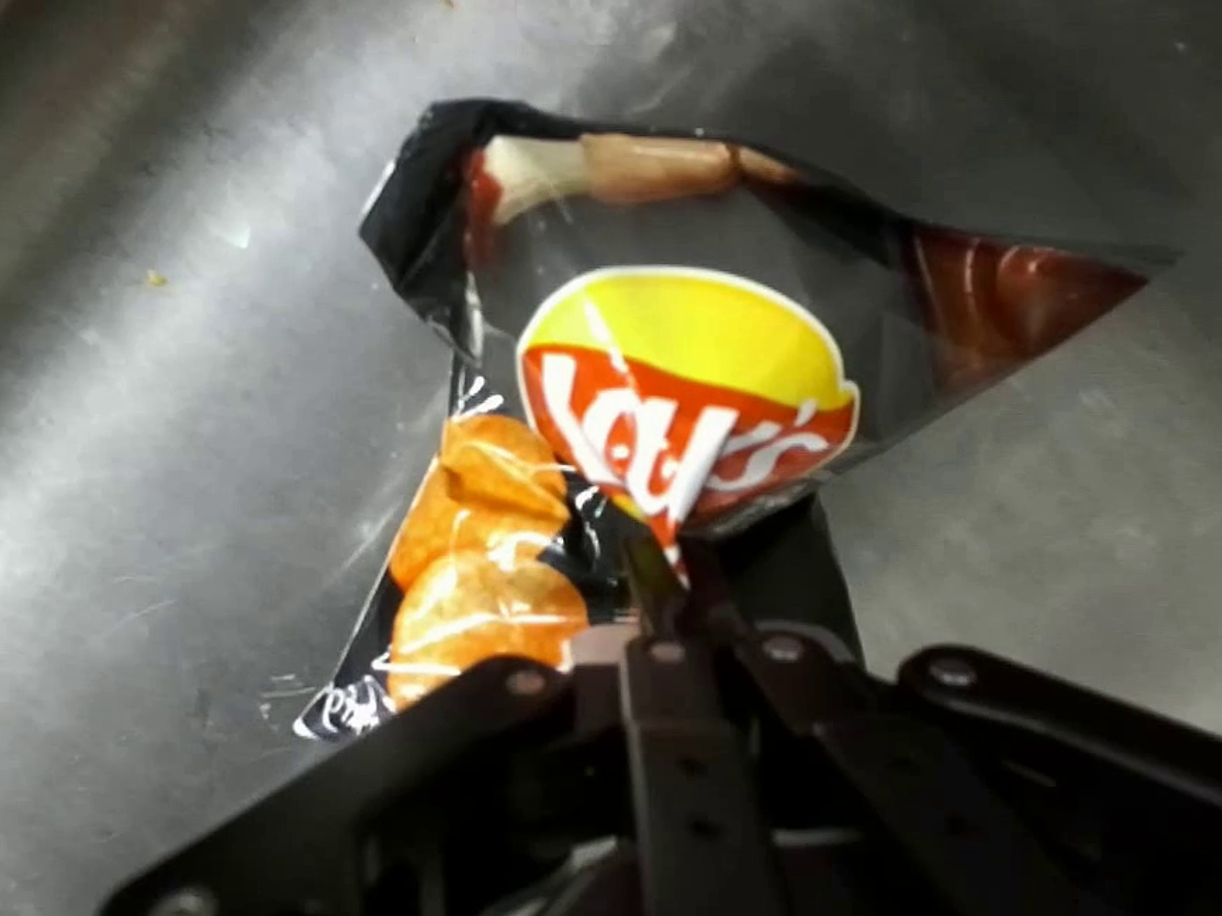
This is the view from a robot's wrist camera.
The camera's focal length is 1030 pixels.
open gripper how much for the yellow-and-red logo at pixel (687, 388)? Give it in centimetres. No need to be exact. 4 cm.
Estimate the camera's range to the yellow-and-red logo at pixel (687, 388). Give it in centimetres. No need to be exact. 15 cm.
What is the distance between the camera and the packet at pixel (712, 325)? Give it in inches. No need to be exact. 6 in.
